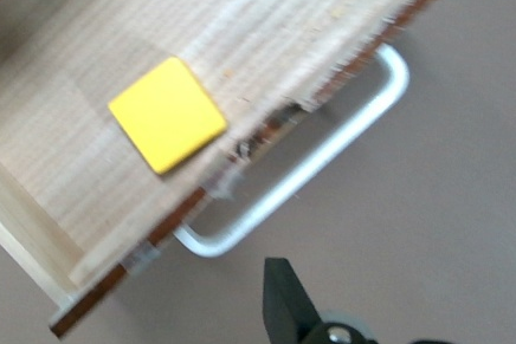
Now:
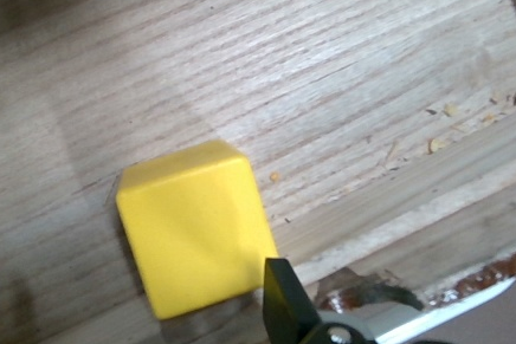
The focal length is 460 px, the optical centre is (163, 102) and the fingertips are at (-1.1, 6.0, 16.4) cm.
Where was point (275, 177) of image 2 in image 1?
[228, 74]
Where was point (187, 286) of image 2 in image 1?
[173, 156]
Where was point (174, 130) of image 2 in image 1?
[150, 65]
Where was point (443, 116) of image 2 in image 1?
out of view
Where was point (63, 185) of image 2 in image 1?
[92, 123]
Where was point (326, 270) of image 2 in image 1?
[259, 114]
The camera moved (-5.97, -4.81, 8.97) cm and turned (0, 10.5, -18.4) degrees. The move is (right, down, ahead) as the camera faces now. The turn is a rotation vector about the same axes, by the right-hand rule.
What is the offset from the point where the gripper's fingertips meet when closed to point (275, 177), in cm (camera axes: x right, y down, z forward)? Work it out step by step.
Match in image 1: (228, 74)
Lens distortion: small
Without the rotation = (228, 74) rotated by (0, -10.5, 18.4) degrees = (150, 83)
Shift in x = 150 - 275 = -125 px
Pixels from centre = 150 - 163 = -13 px
Depth = (focal length * move right - pixels from centre * move ahead) / shift = (460 * (-5.97) - (-13) * 8.97) / (-125) = (-2746.2 - (-116.61)) / (-125) = -2629.59 / (-125) = 21.0 cm
Right of the camera = (x - centre x) * depth / focal length = (275 - 163) * 21.0 / 460 = 5.1 cm
Down from the camera = (y - centre y) * depth / focal length = (177 - 102) * 21.0 / 460 = 3.4 cm
From the fingertips = (right, down, depth) - fingertips = (5.1, 3.4, 21.0) - (-1.1, 6.0, 16.4) = (6.2, -2.6, 4.6) cm
Between the fingers? no
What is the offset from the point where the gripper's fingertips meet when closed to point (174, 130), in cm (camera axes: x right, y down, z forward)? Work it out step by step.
Match in image 1: (150, 65)
Lens distortion: small
Without the rotation = (150, 65) rotated by (0, -10.5, 18.4) degrees = (78, 48)
Shift in x = 78 - 174 = -96 px
Pixels from centre = 78 - 163 = -85 px
Depth = (focal length * move right - pixels from centre * move ahead) / shift = (460 * (-5.97) - (-85) * 8.97) / (-96) = (-2746.2 - (-762.45)) / (-96) = -1983.75 / (-96) = 20.7 cm
Right of the camera = (x - centre x) * depth / focal length = (174 - 163) * 20.7 / 460 = 0.5 cm
Down from the camera = (y - centre y) * depth / focal length = (130 - 102) * 20.7 / 460 = 1.3 cm
From the fingertips = (right, down, depth) - fingertips = (0.5, 1.3, 20.7) - (-1.1, 6.0, 16.4) = (1.6, -4.7, 4.3) cm
Between the fingers? no
